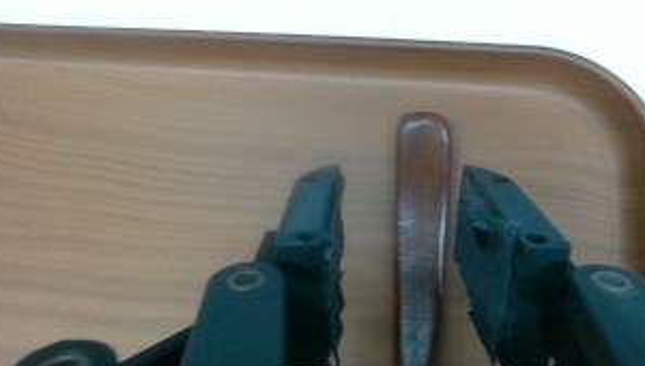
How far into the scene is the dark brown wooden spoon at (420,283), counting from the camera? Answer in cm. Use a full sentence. Seen from the camera, the dark brown wooden spoon at (420,283) lies at a depth of 12.3 cm.
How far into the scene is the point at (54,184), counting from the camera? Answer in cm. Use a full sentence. Seen from the camera, the point at (54,184) lies at a depth of 16.1 cm.
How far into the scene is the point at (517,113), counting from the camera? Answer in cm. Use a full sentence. Seen from the camera, the point at (517,113) lies at a depth of 13.8 cm.
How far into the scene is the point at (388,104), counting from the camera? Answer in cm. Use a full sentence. Seen from the camera, the point at (388,104) lies at a depth of 14.8 cm.
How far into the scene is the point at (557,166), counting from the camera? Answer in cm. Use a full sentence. Seen from the camera, the point at (557,166) lies at a depth of 12.9 cm.
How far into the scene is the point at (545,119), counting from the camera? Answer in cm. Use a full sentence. Seen from the camera, the point at (545,119) lies at a depth of 13.5 cm.
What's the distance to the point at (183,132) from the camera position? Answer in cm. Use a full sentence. The distance between the camera and the point at (183,132) comes out to 15.8 cm.
